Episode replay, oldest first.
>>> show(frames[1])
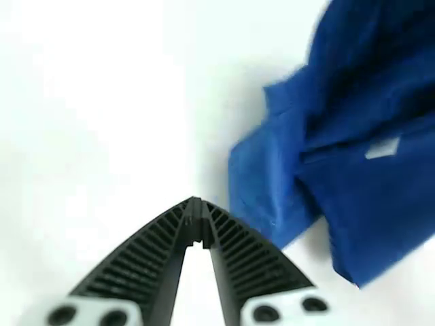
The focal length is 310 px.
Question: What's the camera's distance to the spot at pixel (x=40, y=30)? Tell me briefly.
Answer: Approximately 230 mm.

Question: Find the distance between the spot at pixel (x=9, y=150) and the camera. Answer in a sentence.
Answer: It's 242 mm away.

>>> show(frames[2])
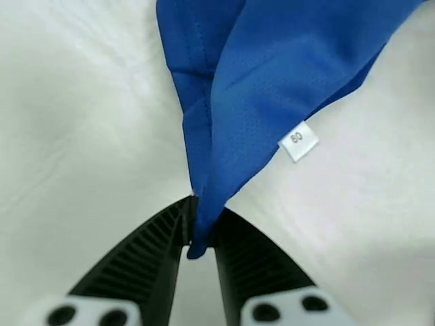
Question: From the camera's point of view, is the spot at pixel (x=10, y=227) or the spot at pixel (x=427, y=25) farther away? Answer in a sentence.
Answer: The spot at pixel (x=10, y=227) is farther.

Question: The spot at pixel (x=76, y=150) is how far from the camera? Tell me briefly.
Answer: 197 mm, roughly.

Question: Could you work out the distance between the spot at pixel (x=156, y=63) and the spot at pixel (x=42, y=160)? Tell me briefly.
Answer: approx 105 mm

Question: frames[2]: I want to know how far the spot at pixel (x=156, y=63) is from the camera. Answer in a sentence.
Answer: The depth is 168 mm.

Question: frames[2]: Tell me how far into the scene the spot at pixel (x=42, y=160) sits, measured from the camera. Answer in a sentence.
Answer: It's about 205 mm away.

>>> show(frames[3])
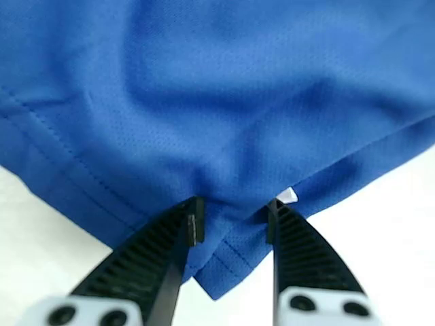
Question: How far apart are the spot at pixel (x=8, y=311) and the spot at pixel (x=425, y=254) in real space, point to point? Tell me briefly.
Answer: Just about 229 mm.

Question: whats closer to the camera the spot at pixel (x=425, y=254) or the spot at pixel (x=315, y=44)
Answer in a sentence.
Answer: The spot at pixel (x=315, y=44) is in front.

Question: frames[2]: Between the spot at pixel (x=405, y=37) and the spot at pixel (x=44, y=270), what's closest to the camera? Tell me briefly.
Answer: The spot at pixel (x=405, y=37).

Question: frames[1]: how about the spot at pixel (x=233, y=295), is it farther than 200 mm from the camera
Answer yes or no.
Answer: no

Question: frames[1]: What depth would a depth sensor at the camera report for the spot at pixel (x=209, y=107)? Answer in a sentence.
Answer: It's 226 mm away.

